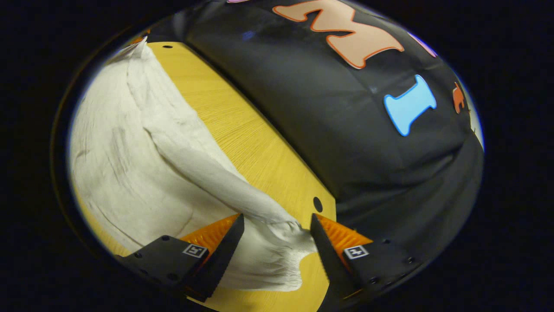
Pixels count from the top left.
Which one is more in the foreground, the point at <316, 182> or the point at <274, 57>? the point at <274, 57>
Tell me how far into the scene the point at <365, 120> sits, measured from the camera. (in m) ~0.377 meters
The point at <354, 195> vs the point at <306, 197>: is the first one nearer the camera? no
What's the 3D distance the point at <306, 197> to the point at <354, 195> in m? ~0.349 meters
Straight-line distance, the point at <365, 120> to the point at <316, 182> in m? ~0.336 meters
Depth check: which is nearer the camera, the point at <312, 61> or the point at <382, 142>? the point at <312, 61>
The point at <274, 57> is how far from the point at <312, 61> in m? ~0.128 meters
